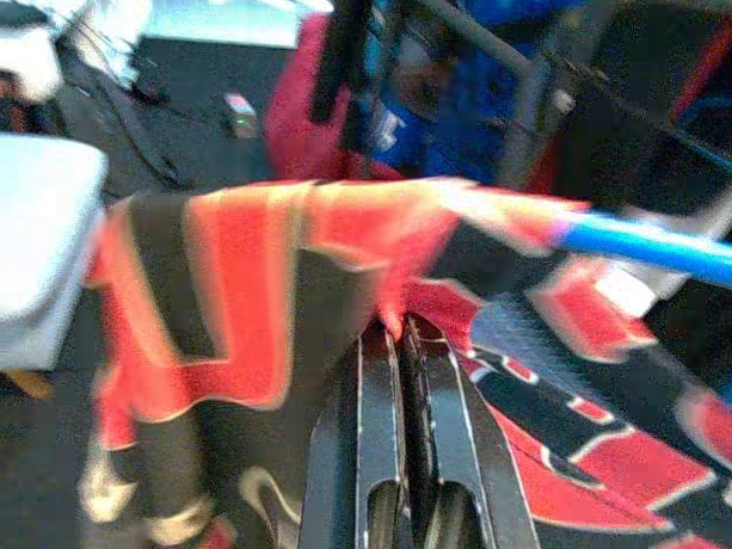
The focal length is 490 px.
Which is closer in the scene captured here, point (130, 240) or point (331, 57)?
point (130, 240)

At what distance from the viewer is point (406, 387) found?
82 mm

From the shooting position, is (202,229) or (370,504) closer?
(370,504)

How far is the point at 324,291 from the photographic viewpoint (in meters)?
0.096

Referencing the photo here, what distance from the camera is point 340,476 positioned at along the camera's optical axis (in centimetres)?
6.8

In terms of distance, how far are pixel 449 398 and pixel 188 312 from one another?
67 millimetres

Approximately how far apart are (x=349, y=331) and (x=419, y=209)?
2.7 centimetres

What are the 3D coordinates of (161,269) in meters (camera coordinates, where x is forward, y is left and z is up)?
(0.105, 0.045, 0.001)

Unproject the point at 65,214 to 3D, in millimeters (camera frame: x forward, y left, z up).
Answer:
(862, 542, 109)

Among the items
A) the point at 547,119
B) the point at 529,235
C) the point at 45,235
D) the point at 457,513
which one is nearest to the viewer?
the point at 457,513

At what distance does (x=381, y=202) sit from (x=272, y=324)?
36 mm

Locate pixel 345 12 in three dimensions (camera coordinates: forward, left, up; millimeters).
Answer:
(835, 36, 457)

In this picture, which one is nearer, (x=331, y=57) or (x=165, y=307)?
(x=165, y=307)

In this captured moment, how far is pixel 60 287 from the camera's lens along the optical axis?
0.801 m

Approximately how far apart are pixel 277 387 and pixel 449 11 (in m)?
0.484

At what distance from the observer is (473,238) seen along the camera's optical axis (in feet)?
0.303

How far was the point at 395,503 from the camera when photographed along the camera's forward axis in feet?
0.215

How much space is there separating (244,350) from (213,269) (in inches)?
0.79

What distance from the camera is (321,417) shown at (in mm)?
77

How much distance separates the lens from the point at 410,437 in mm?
75

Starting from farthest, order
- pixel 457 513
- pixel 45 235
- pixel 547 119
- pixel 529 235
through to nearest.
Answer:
pixel 45 235 > pixel 547 119 > pixel 529 235 > pixel 457 513

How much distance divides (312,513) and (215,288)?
2.24 inches

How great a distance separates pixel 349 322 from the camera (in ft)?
0.313
